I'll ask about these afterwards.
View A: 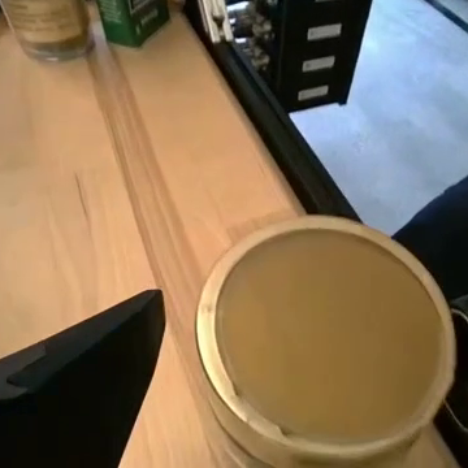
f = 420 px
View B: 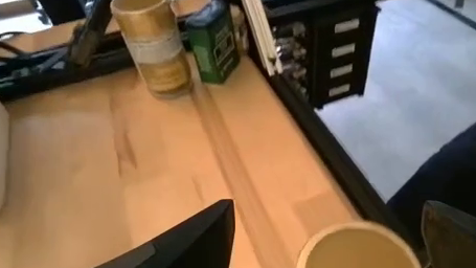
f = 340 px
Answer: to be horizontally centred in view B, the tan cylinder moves right.
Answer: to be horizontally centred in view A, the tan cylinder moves left.
